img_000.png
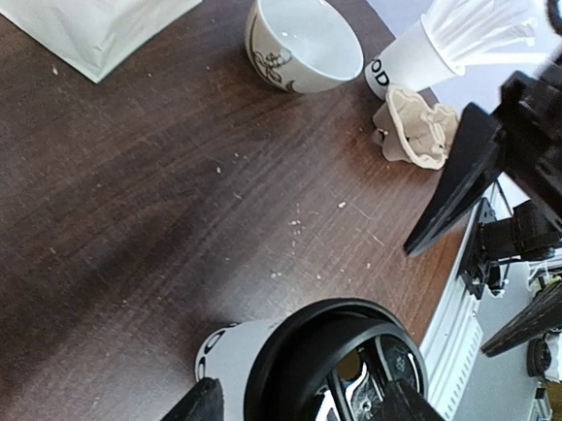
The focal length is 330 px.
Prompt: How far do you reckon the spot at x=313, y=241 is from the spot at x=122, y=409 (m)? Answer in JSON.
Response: {"result_m": 0.20}

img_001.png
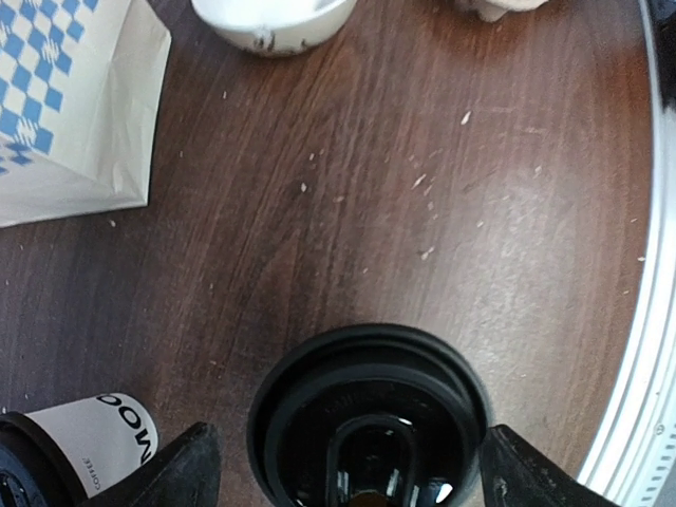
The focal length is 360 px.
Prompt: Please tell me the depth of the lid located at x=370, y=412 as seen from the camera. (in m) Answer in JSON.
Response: {"result_m": 0.10}

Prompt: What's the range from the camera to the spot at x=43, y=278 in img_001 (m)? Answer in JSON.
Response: {"result_m": 0.23}

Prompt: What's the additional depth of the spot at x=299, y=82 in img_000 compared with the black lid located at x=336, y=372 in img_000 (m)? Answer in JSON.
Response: {"result_m": 0.16}

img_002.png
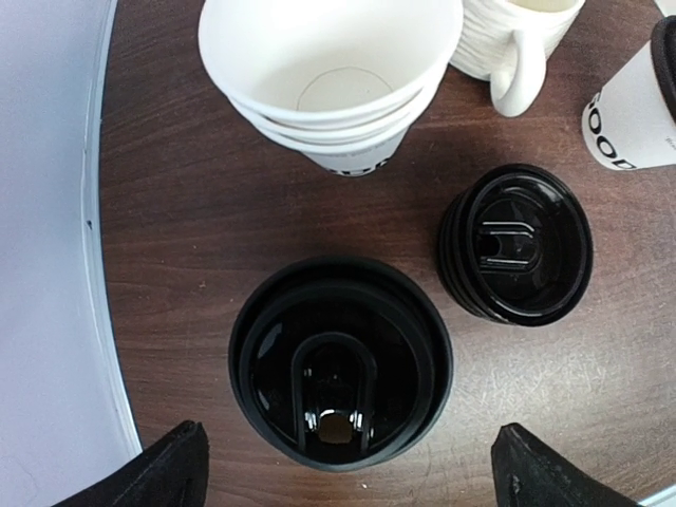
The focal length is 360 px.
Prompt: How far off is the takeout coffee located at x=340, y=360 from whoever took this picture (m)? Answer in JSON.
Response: {"result_m": 0.12}

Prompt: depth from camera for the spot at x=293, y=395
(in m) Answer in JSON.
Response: {"result_m": 0.12}

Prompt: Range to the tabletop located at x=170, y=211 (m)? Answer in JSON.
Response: {"result_m": 0.25}

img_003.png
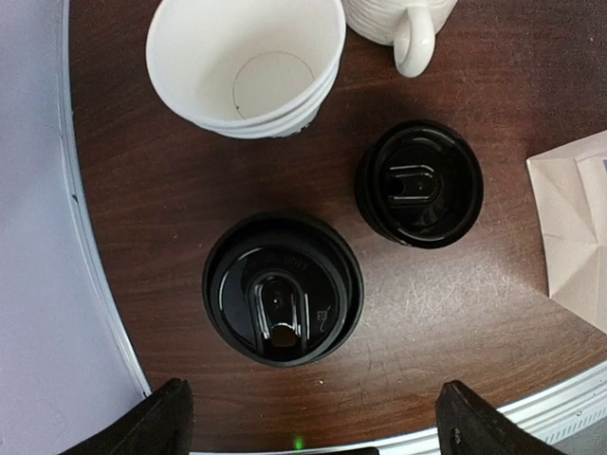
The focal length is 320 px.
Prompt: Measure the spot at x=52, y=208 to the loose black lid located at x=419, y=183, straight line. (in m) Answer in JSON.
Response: {"result_m": 0.39}

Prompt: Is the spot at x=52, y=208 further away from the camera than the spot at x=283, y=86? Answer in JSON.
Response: {"result": true}

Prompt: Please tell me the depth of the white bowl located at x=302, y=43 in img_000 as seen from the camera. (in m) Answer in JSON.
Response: {"result_m": 0.31}

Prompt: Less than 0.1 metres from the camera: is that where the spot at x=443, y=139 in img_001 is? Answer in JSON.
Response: {"result": false}

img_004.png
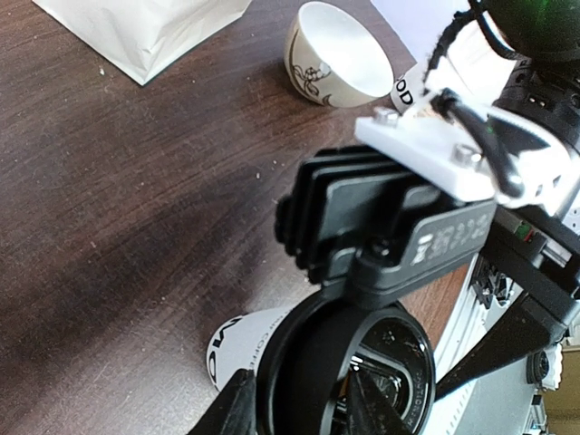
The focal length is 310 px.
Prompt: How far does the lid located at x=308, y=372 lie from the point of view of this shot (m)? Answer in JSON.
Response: {"result_m": 0.09}

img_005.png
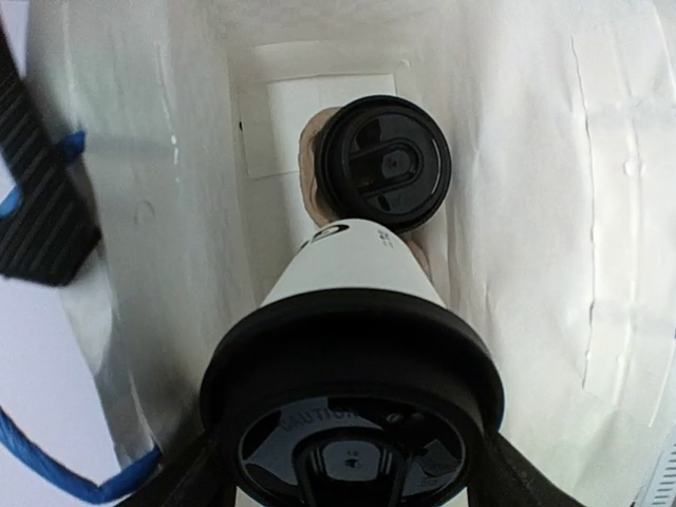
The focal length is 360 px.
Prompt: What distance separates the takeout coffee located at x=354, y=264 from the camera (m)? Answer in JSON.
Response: {"result_m": 0.11}

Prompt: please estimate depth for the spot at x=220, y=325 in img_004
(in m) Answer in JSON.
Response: {"result_m": 0.19}

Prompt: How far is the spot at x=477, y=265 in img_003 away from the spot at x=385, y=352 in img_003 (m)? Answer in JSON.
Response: {"result_m": 0.12}

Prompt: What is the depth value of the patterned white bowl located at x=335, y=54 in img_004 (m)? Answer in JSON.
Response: {"result_m": 0.30}

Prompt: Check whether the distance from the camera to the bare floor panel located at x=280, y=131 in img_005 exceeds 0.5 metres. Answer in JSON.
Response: {"result": false}

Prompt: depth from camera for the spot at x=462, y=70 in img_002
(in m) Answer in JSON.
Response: {"result_m": 0.23}

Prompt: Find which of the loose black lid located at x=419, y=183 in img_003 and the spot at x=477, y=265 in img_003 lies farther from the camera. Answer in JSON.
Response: {"result": "spot at x=477, y=265 in img_003"}

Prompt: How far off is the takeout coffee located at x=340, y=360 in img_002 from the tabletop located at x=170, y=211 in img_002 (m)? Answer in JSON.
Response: {"result_m": 0.20}

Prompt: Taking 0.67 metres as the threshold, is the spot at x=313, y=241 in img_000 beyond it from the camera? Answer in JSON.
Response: {"result": false}

